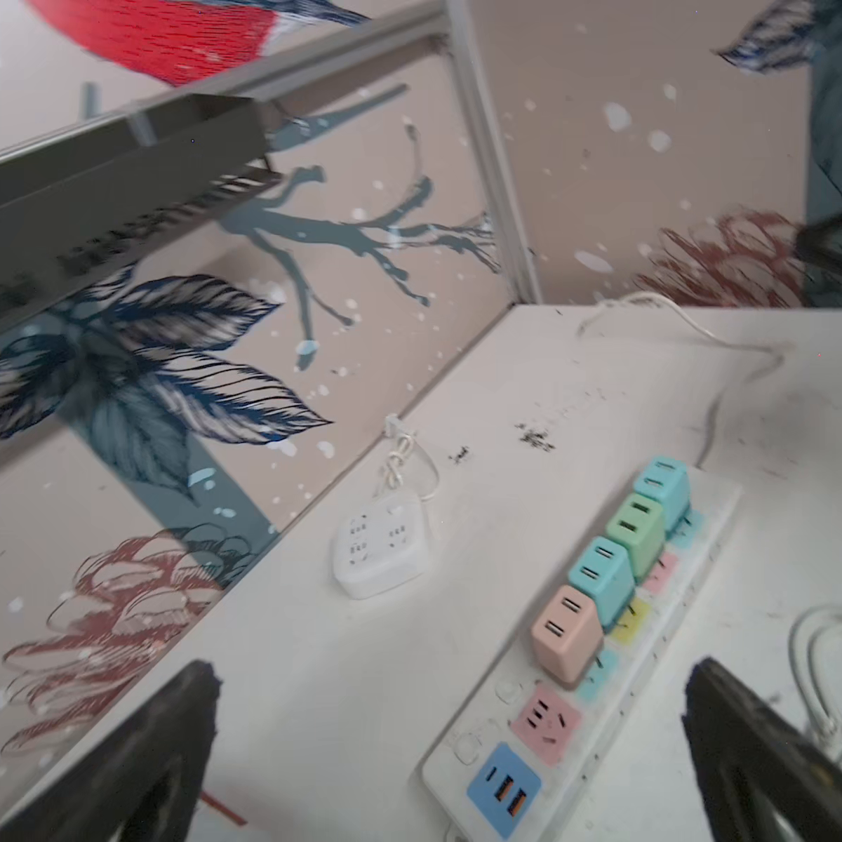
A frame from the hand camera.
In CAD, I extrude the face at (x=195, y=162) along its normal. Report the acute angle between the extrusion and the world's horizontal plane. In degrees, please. 16
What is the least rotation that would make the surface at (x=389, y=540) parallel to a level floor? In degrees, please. 1
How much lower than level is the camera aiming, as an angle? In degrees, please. 31
